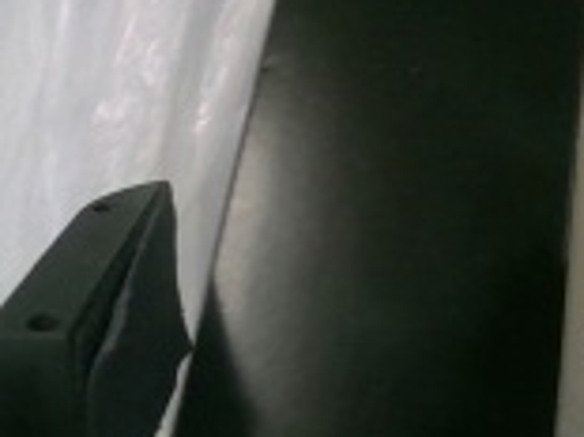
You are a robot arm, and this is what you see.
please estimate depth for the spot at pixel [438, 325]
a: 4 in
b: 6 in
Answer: a: 4 in
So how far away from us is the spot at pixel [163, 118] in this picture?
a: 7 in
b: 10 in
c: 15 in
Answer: a: 7 in
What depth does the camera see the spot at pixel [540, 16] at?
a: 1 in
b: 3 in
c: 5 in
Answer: c: 5 in
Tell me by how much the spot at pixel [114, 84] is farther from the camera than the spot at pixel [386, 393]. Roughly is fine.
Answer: 3 in
